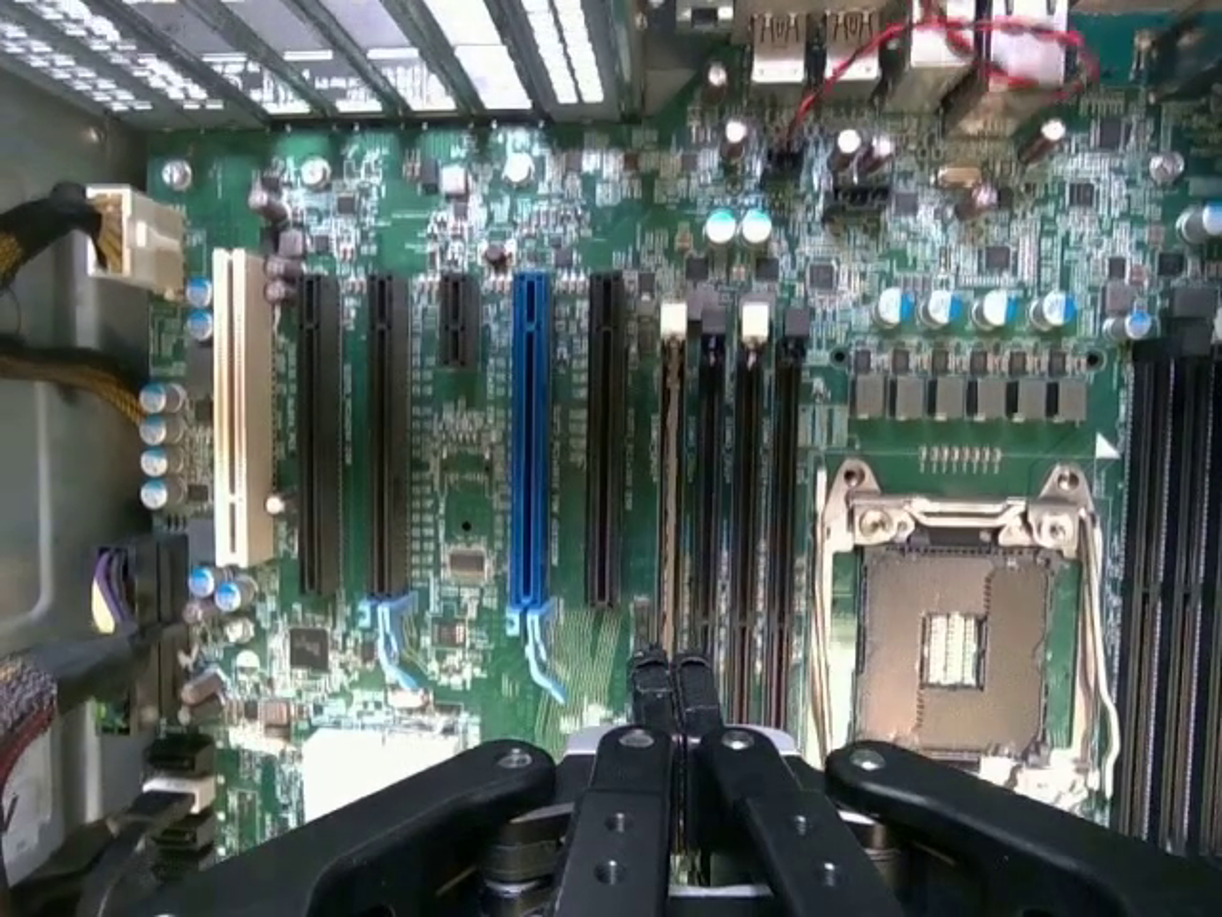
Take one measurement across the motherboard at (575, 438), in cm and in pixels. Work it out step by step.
Actual span ≈ 27.1 cm
Edge pixels: (144, 456), (1128, 415)
Apparent span = √((1128 - 144)² + (456 - 415)²) = 985 px
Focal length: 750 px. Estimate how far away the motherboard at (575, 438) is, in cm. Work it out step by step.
Depth = focal length · actual span / apparent span = 750 · 27.1 / 985 = 20.6 cm
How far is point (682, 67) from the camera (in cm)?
20.4
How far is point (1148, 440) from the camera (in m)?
0.194
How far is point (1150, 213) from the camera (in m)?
0.195
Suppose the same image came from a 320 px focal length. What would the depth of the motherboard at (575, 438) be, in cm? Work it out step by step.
Depth = focal length · actual span / apparent span = 320 · 27.1 / 985 = 8.8 cm
